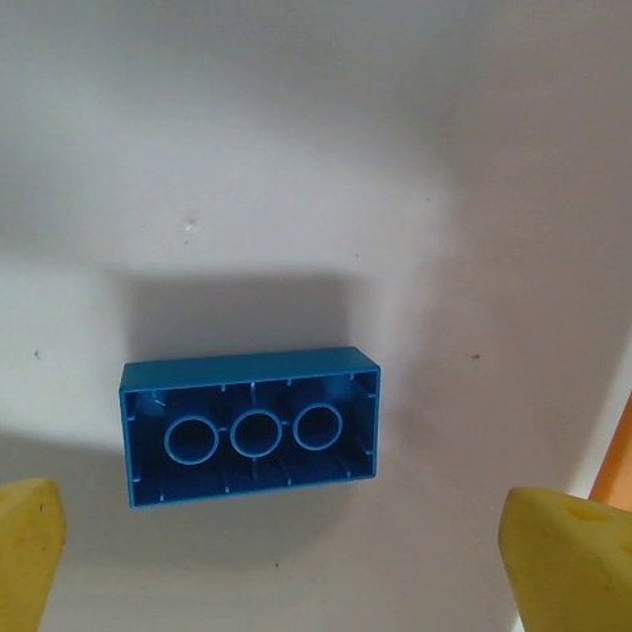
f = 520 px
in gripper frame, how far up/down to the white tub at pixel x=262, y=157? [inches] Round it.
2 in up
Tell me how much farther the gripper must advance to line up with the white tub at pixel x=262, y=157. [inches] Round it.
Roughly 3 in
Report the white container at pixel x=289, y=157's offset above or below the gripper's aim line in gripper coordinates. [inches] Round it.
2 in up
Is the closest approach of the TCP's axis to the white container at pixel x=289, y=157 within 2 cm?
No
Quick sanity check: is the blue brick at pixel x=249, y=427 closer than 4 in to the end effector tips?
Yes
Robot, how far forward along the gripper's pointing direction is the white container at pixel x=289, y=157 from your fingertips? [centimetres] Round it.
Roughly 7 cm
